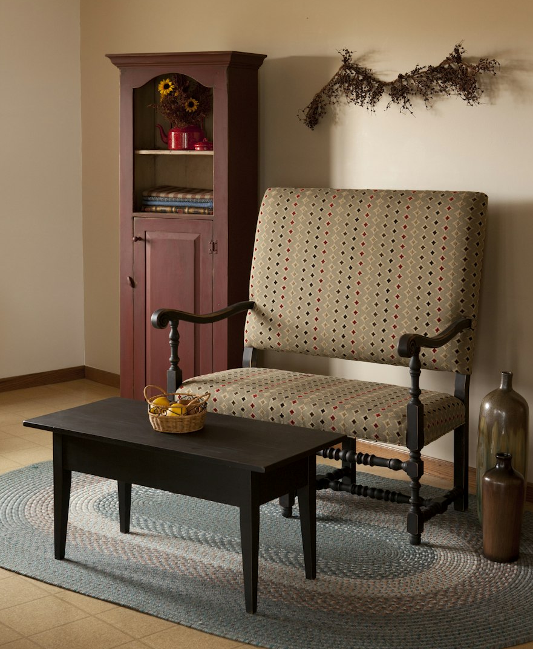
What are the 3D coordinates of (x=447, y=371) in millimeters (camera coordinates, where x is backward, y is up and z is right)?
(-3895, -202, 773)

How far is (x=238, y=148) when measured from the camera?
4393 millimetres

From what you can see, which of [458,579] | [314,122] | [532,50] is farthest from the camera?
[314,122]

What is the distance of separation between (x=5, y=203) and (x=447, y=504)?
11.0 ft

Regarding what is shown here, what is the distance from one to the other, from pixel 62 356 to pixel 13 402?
2.05ft

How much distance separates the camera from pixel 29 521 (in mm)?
3503

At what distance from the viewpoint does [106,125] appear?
5.59 m

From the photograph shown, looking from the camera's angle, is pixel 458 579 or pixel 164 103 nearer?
pixel 458 579

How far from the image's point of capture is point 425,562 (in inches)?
123

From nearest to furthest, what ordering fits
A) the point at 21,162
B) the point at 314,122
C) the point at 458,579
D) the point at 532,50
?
the point at 458,579
the point at 532,50
the point at 314,122
the point at 21,162

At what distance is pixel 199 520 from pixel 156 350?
137 centimetres

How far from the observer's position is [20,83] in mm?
5526

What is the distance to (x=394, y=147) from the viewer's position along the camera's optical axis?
4.07 m

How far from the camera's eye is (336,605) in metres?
2.80

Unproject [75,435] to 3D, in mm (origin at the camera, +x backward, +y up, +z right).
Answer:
(-2944, -357, -613)

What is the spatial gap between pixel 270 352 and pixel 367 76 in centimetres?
143

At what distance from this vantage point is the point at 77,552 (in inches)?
126

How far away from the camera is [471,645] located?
2555 mm

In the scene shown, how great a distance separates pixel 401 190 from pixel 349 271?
43cm

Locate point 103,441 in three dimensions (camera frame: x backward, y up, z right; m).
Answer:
(-2.91, -0.37, -0.52)

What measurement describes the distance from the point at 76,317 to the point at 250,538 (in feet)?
11.6

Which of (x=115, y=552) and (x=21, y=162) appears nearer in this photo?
(x=115, y=552)

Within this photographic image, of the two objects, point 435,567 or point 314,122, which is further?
point 314,122
